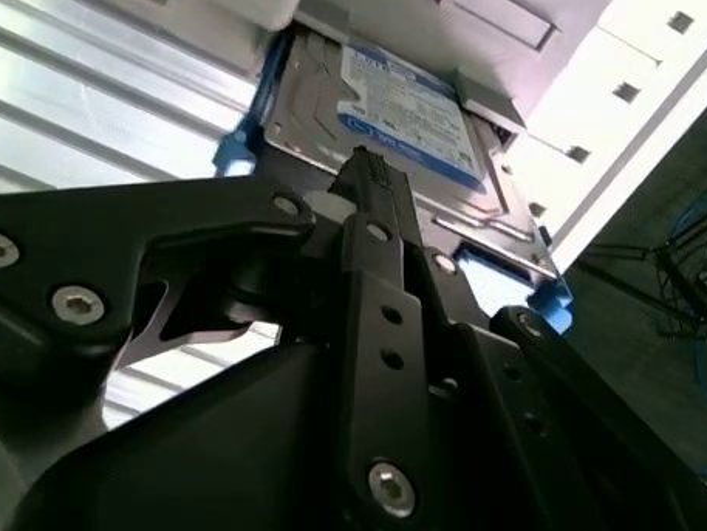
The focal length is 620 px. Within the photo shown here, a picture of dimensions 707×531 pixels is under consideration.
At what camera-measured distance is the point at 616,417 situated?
0.356 feet

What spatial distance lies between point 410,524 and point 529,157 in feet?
0.99

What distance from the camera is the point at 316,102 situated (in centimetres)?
19.8

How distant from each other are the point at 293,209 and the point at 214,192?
0.66 inches

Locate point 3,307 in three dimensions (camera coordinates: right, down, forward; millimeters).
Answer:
(-41, 5, 69)

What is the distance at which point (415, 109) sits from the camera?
24.3cm

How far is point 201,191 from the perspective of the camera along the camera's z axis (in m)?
0.11

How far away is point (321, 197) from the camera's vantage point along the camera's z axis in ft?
0.45

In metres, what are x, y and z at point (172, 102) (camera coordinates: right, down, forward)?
(-0.097, -0.087, 0.319)

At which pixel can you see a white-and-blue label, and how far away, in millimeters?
(407, 118), 231 millimeters

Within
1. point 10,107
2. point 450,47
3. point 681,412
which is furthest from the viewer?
point 681,412

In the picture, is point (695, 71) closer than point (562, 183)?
Yes

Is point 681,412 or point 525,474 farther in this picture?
point 681,412

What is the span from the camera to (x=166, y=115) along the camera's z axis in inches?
12.73

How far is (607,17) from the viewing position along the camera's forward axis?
0.29 m

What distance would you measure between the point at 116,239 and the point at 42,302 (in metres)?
0.02

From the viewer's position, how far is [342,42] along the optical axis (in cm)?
25.8
